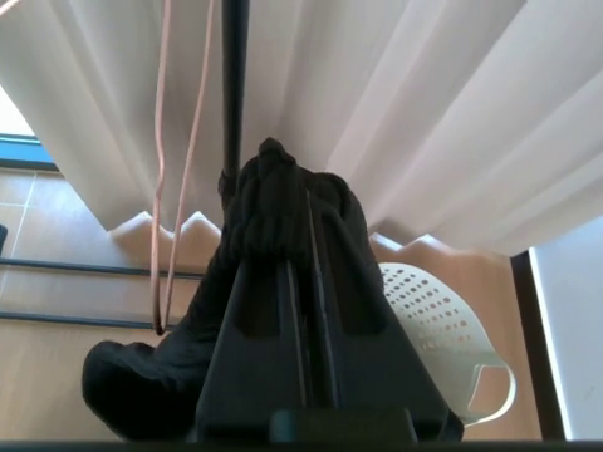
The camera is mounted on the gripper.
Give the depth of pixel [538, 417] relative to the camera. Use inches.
52.6 inches
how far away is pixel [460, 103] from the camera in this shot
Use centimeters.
73.4 centimeters
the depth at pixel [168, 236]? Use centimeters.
132.4 centimeters
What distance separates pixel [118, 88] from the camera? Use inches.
26.9 inches
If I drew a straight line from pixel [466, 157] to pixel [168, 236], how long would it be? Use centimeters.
91.5 centimeters
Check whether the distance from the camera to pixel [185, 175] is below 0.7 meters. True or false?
False
